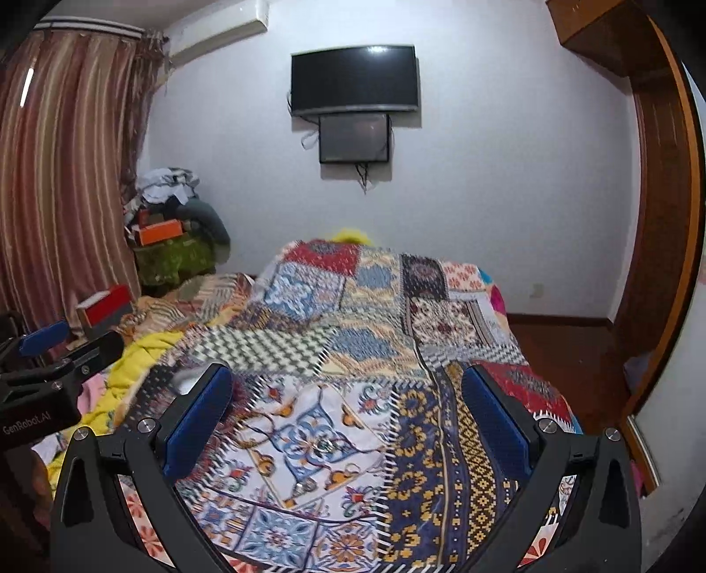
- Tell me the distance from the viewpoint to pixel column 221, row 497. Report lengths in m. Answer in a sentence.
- The scene depth at pixel column 221, row 497 is 0.21 metres.
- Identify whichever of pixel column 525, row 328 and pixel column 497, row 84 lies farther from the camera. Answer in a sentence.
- From the camera's viewpoint, the farther of pixel column 525, row 328 and pixel column 497, row 84 is pixel column 525, row 328.
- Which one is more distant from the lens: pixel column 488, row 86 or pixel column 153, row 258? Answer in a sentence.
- Of pixel column 488, row 86 and pixel column 153, row 258, the one with the larger depth is pixel column 153, row 258.
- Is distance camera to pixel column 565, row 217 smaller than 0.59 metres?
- nope
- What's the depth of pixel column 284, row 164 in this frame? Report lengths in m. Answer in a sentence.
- The image puts pixel column 284, row 164 at a depth of 1.52 metres.
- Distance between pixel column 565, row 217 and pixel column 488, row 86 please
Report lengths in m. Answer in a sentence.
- The actual distance between pixel column 565, row 217 and pixel column 488, row 86 is close to 0.94 metres.
